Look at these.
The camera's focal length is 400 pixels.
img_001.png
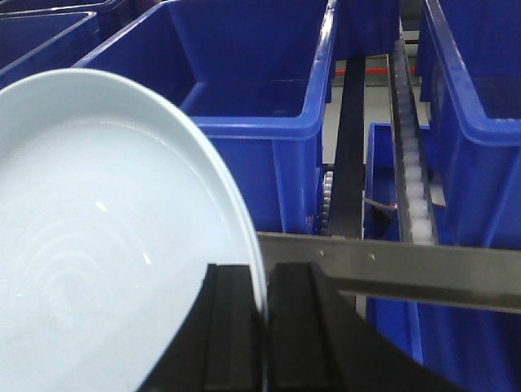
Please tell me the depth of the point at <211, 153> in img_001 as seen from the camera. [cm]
About 12.8 cm.
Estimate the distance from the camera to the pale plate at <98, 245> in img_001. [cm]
About 16.6 cm.
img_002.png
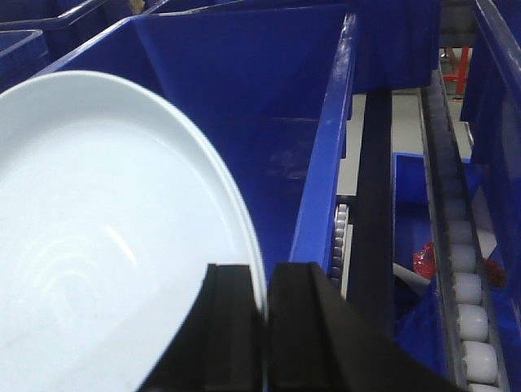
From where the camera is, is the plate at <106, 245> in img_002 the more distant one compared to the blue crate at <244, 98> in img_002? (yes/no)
No.
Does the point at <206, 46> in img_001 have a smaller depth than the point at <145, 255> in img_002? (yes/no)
No.
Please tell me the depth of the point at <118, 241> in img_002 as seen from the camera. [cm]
About 16.6 cm.
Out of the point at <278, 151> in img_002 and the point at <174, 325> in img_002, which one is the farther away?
The point at <278, 151> in img_002.
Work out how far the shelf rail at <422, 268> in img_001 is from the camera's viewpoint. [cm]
About 46.1 cm.
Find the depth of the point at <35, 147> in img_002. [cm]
About 17.5 cm.
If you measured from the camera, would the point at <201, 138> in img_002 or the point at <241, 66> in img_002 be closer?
The point at <201, 138> in img_002.
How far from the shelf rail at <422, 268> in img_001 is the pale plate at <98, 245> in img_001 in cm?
About 39.3 cm.
